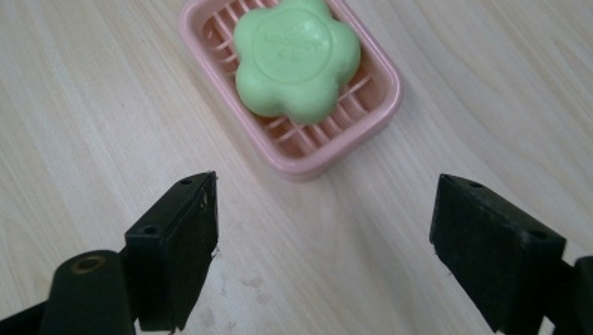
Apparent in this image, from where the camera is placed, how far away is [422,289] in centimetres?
18.6

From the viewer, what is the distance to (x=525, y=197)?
0.188 metres

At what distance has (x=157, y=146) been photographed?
0.208 metres

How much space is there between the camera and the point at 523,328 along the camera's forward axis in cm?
6.9

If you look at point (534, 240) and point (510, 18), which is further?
point (510, 18)

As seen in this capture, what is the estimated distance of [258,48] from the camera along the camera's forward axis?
0.154m

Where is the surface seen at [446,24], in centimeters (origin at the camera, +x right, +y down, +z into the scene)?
(9.4, -9.0, 20.3)

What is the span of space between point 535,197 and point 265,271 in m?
0.164

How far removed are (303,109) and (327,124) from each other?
33 millimetres

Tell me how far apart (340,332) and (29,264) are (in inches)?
7.89

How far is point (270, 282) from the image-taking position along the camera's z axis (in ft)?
0.633

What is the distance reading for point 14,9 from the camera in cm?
22.7

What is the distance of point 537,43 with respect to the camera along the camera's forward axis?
7.76 inches

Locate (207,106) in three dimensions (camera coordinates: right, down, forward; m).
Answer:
(-0.057, -0.039, 0.208)

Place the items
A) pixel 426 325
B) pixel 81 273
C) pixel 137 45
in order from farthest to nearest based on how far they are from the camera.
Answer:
pixel 137 45, pixel 426 325, pixel 81 273

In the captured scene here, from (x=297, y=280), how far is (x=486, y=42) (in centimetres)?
18.6

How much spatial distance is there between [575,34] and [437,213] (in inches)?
7.35

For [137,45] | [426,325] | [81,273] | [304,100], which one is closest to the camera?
[81,273]

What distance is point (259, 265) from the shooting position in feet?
0.638

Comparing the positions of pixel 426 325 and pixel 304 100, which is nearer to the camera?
pixel 304 100

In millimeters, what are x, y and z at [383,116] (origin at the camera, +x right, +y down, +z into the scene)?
(45, -26, 167)

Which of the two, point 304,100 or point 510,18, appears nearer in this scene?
point 304,100

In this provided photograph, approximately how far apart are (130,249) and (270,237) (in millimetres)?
136
